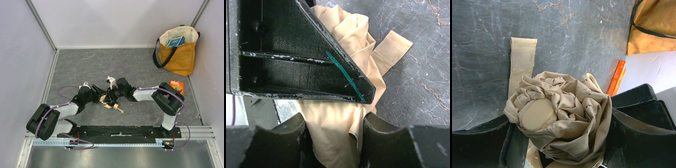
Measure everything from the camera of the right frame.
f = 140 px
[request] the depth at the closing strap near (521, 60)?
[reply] Depth: 14.1 cm.
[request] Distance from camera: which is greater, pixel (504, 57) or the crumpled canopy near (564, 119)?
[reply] Pixel (504, 57), I'd say.
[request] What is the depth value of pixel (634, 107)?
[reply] Its depth is about 15.7 cm.
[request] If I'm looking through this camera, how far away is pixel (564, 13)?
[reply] It's 17.5 cm away.
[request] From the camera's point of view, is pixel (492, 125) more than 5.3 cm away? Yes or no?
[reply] Yes
